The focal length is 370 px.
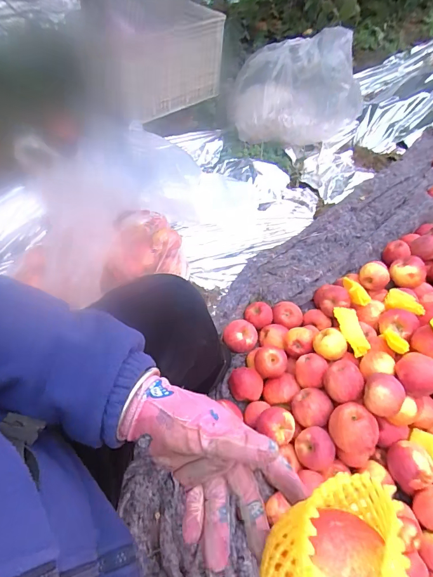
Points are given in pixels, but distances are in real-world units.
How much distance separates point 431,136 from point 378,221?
27.40 inches

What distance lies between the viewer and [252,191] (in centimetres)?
127.1

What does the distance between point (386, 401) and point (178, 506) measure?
451 millimetres

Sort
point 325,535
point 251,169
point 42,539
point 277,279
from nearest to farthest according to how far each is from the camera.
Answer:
point 42,539 → point 325,535 → point 277,279 → point 251,169

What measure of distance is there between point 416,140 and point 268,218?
2.988 feet

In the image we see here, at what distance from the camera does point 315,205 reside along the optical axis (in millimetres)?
1297

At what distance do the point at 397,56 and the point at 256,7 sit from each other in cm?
88.0

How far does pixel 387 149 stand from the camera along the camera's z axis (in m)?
1.574

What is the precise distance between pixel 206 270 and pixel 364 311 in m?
0.454

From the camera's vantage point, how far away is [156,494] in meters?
0.731

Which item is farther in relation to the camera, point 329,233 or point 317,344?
point 329,233

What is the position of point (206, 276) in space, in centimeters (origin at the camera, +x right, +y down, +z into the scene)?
(-2.9, -3.7, 107.9)

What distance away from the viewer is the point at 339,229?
1197 millimetres

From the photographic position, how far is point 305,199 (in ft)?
4.265

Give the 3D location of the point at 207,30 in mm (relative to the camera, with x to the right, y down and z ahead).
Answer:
(-32, -970, 1375)

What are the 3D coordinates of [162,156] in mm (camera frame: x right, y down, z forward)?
(-192, -465, 1290)

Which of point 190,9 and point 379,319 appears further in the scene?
point 190,9

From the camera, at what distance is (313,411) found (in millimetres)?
755

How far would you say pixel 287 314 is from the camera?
38.70 inches

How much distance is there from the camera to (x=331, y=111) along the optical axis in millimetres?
1347

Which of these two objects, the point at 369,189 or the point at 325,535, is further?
the point at 369,189

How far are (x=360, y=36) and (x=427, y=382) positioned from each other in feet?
7.248

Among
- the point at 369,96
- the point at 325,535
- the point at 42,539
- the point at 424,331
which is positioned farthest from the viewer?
the point at 369,96
